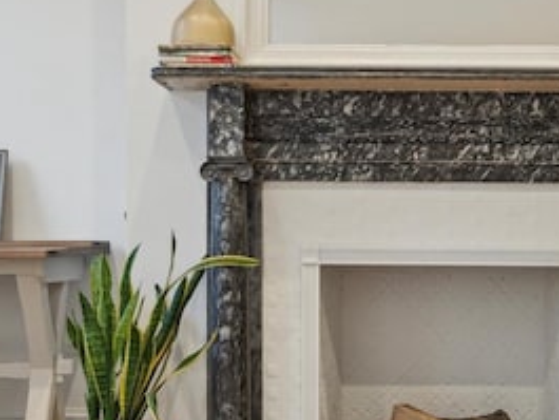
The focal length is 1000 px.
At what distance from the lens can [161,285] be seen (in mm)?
3193

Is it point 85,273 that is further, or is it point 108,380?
point 85,273

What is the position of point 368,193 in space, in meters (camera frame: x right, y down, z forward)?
(0.28, -0.05, 3.10)

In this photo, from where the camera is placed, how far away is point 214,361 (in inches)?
120

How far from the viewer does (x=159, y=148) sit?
3220mm

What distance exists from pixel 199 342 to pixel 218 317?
0.23 metres

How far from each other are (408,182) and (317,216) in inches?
11.9

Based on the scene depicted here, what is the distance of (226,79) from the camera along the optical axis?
2979 mm

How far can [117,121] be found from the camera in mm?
3546

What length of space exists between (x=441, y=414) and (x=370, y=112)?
1.07 m

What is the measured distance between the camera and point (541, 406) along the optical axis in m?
3.31

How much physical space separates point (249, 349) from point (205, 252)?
0.34 m

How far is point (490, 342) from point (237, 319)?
2.94 ft

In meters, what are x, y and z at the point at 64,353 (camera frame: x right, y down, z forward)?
(-0.73, 0.49, 3.54)

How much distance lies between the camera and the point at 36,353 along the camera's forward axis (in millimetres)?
3234

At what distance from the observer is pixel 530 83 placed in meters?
2.87

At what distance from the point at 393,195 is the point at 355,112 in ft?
0.92

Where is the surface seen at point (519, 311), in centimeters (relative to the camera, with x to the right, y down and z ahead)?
(82, 34, 331)

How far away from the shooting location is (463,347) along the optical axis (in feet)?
10.9

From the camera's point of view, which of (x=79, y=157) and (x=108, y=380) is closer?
(x=108, y=380)
